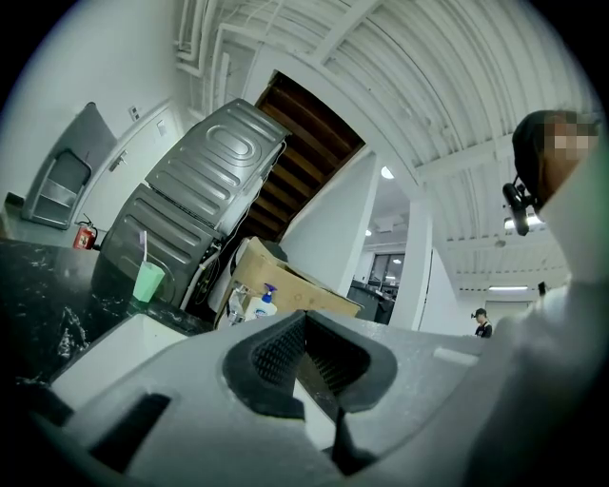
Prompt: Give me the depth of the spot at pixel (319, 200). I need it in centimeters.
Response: Its depth is about 219.6 centimeters.

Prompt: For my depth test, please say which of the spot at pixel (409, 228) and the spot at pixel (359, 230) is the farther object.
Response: The spot at pixel (409, 228) sits farther back.

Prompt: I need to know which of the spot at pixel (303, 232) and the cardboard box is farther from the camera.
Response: I think the spot at pixel (303, 232).

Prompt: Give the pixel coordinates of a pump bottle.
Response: (267, 302)

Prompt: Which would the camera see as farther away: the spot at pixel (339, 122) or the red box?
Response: I'd need a view that shows the red box, and this one doesn't.

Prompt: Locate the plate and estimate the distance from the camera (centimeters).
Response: I don't see a plate.

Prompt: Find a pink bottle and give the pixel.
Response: This image doesn't seem to have a pink bottle in it.

